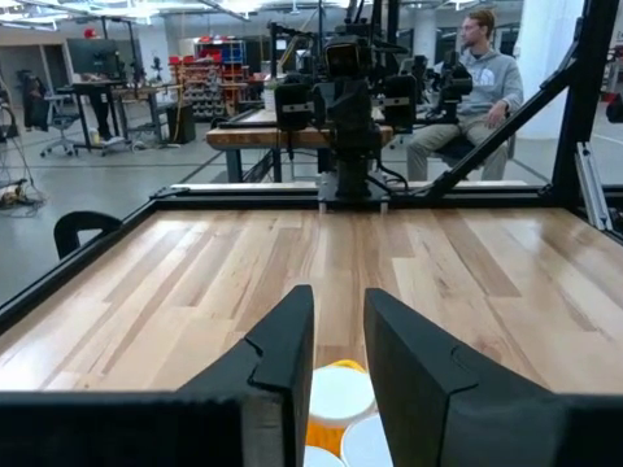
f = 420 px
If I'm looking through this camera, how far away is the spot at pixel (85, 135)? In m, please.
About 5.088 metres.

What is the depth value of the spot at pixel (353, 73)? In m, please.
About 0.563 metres.

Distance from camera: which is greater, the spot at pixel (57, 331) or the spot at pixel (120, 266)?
The spot at pixel (120, 266).

